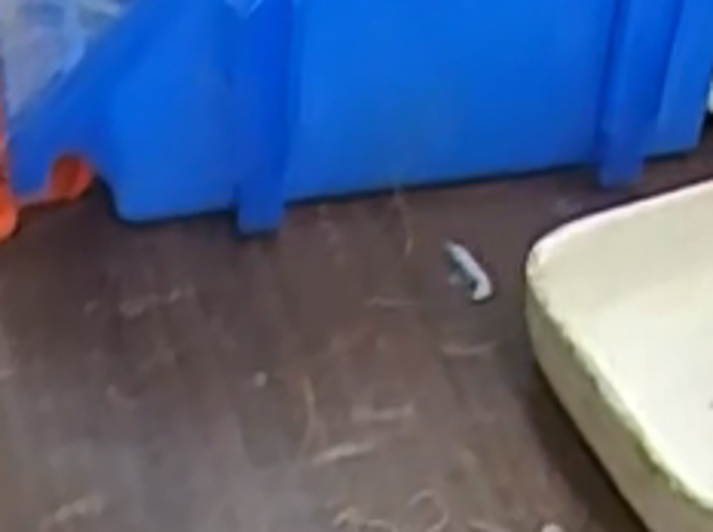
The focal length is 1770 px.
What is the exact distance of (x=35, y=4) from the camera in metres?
0.41

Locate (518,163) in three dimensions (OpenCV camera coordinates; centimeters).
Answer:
(4.0, -2.5, 43.9)

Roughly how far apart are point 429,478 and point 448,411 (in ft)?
0.07

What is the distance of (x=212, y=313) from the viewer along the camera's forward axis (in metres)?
0.40

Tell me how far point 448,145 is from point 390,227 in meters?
0.03

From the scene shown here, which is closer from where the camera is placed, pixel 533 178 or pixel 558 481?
pixel 558 481

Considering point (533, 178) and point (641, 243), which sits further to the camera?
point (533, 178)

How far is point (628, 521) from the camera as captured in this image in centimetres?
37.0

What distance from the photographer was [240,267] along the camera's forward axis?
1.351 feet

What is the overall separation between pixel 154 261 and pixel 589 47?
0.11 m

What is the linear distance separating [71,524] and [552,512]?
100mm

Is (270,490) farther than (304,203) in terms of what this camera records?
No

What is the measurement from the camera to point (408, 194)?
1.428ft

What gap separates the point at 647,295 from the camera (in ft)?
1.33

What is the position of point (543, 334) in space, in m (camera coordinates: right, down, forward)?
(0.040, 0.015, 0.376)

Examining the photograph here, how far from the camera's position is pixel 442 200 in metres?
0.44

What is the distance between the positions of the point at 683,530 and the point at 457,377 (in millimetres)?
73

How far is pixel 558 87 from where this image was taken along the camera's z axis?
16.54 inches

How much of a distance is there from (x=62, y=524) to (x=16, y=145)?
99 mm

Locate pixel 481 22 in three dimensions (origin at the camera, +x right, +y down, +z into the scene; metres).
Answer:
(0.028, -0.055, 0.401)

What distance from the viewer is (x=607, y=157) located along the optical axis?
1.428 ft
